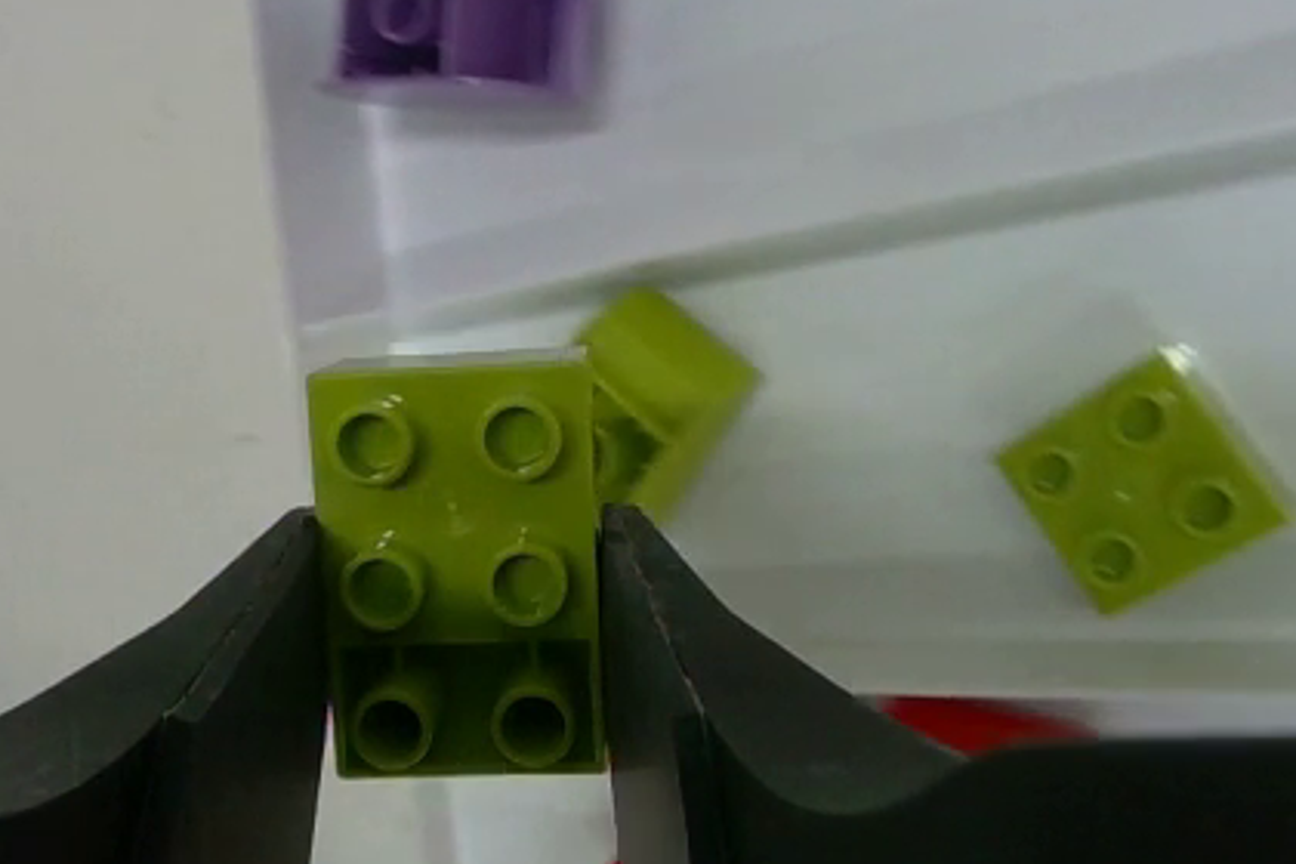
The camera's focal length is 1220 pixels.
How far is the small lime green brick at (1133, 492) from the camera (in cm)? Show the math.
Physical size ≈ 3.2 cm
Opposite edges: (1053, 545), (1232, 429)
Apparent size = √((1232 - 1053)² + (545 - 429)²) = 213 px
Distance from the camera = focal length · physical size / apparent size = 1220 · 3.2 / 213 = 18.3 cm
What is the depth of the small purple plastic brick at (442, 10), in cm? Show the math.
Physical size ≈ 5.1 cm
Opposite edges: (343, 9), (586, 13)
Apparent size = √((586 - 343)² + (13 - 9)²) = 243 px
Distance from the camera = focal length · physical size / apparent size = 1220 · 5.1 / 243 = 25.6 cm
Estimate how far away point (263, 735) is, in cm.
10.2
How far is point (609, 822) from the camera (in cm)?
27.2
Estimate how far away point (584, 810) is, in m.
0.276
